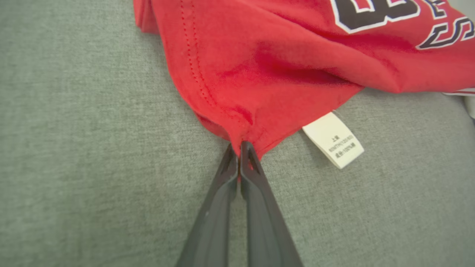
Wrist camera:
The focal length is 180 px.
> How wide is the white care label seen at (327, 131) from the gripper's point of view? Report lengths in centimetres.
3.1 centimetres
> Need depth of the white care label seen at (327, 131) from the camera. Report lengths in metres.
0.110 metres
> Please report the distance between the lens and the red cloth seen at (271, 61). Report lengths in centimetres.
10.9 centimetres
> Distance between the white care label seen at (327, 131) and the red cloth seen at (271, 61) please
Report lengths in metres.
0.054 metres
